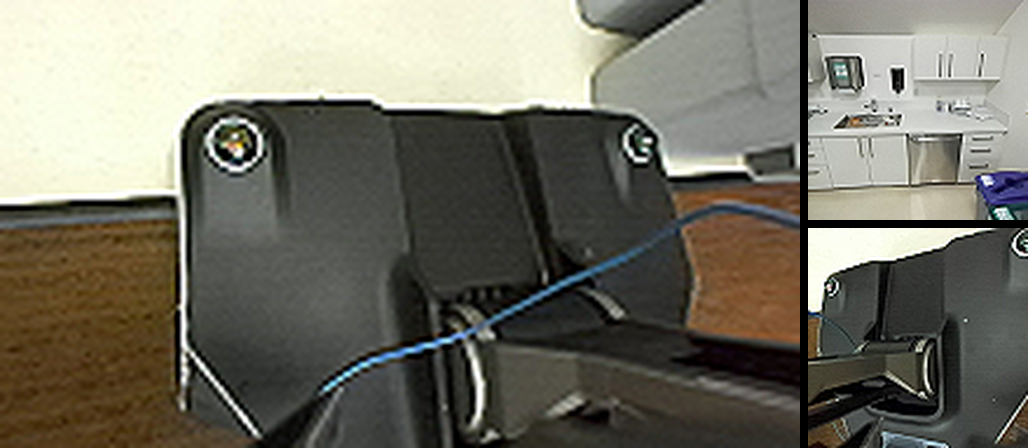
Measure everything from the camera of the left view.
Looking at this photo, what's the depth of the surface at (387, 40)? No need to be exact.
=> ~82 centimetres
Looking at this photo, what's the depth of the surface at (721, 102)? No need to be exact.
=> ~69 centimetres
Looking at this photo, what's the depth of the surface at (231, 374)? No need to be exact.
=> ~39 centimetres
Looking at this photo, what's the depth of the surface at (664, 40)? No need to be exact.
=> ~79 centimetres
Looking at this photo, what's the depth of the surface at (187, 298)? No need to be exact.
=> ~39 centimetres
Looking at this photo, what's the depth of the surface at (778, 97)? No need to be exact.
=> ~63 centimetres
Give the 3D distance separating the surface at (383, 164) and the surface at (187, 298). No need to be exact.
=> ~24 centimetres
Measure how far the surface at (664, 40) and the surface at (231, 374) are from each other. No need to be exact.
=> ~89 centimetres
